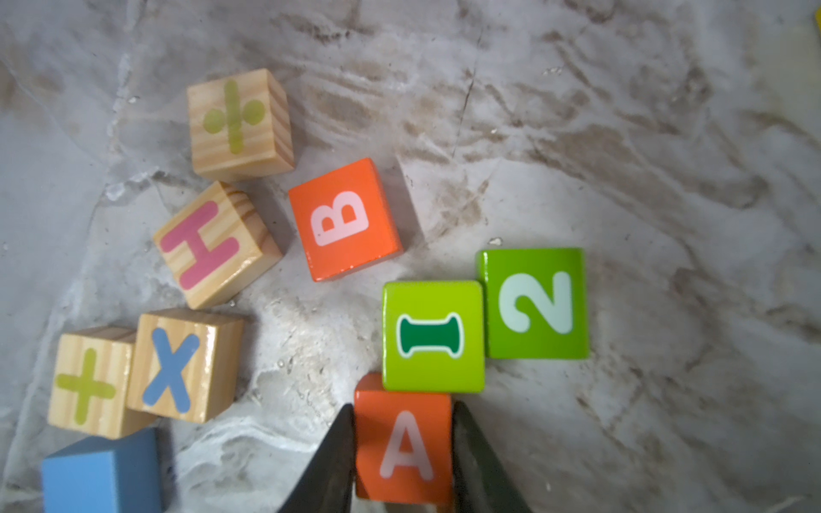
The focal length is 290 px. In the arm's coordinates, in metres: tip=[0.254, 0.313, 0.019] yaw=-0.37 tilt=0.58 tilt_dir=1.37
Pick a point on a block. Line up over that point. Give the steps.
Block: at (403, 447)
Spot straight below the gripper: (406, 418)
Offset right in the picture ≈ 0.000 m
Offset up in the picture ≈ -0.003 m
Picture right, in the arm's axes = (cos(yaw), sin(yaw)) = (cos(-0.37), sin(-0.37)) = (0.932, -0.362)
Picture up, in the arm's axes = (-sin(yaw), cos(yaw)) = (0.362, 0.932)
Move = offset right × picture right + offset up × picture up = 0.000 × (0.932, -0.362) + (-0.003) × (0.362, 0.932) = (-0.001, -0.003) m
Target = tip + move = (0.254, 0.313) + (-0.001, -0.003) = (0.253, 0.310) m
Distance to move = √((-0.001)² + (-0.003)²) = 0.003 m
Lined up already (within 0.02 m)? 0.003 < 0.02, so yes
